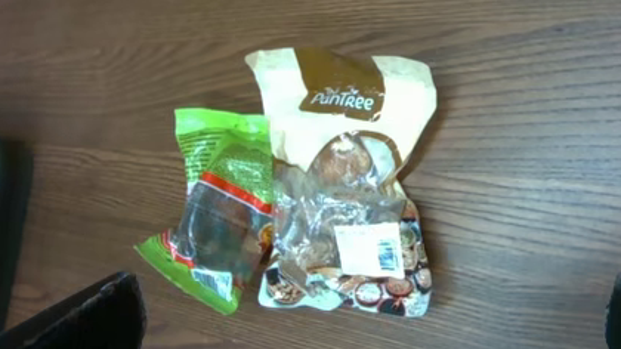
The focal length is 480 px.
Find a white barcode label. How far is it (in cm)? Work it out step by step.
Location: (368, 243)
Endpoints: (367, 224), (370, 276)
Apparent span = √((370 - 367)² + (276 - 224)²) = 52 px
Actual span ≈ 3.9 cm
Depth = focal length · actual span / apparent span = 480 · 3.9 / 52 = 36.0 cm
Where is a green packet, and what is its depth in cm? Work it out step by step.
Location: (204, 255)
Endpoints: (189, 293), (242, 116)
Apparent span = √((242 - 189)² + (293 - 116)²) = 185 px
Actual span ≈ 15.9 cm
Depth = focal length · actual span / apparent span = 480 · 15.9 / 185 = 41.3 cm
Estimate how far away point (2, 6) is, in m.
0.689
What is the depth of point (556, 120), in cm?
35.2
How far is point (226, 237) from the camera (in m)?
0.416
